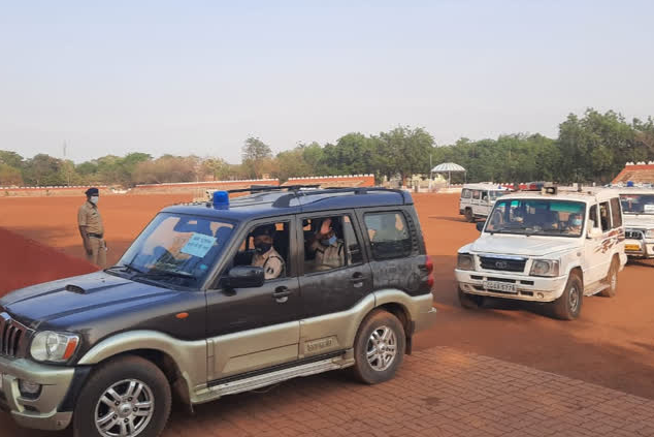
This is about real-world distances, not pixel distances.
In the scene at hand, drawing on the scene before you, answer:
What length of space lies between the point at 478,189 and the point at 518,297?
74.6 feet

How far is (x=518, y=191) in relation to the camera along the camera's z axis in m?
11.8

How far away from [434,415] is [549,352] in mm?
2962

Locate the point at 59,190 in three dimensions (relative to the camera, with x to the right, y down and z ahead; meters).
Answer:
(-31.16, -3.24, 74.00)

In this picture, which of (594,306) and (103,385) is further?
(594,306)

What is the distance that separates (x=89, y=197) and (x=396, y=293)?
7005 millimetres

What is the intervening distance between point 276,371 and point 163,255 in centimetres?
156

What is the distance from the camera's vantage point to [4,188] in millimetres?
71851

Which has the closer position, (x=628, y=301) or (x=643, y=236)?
(x=628, y=301)

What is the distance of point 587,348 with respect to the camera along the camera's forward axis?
834cm

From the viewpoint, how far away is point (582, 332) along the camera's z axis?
9261 millimetres

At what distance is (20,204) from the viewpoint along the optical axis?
5630 centimetres

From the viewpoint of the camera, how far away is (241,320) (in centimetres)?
563

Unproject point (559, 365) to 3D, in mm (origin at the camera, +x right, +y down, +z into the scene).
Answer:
(2896, 1825, 7621)

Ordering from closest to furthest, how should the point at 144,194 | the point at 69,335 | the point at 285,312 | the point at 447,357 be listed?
the point at 69,335 < the point at 285,312 < the point at 447,357 < the point at 144,194

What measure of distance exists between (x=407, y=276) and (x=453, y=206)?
42.0 metres

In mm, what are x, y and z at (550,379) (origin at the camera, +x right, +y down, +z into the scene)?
(2552, 1840, 6998)

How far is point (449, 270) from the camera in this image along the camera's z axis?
1565 cm

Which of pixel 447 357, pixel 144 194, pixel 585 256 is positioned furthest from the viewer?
pixel 144 194

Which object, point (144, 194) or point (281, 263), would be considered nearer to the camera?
point (281, 263)

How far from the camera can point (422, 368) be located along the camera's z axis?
7485 millimetres

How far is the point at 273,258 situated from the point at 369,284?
45.9 inches

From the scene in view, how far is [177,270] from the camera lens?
5816 millimetres
